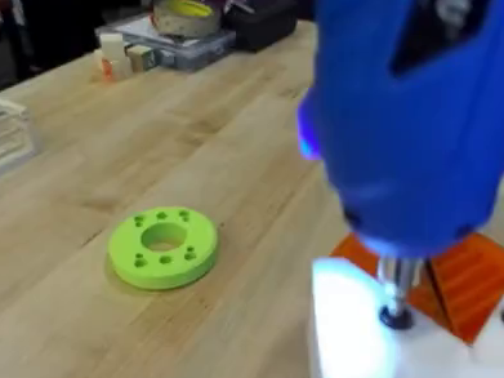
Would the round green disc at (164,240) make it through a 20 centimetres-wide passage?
yep
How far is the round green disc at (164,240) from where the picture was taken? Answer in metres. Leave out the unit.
0.410
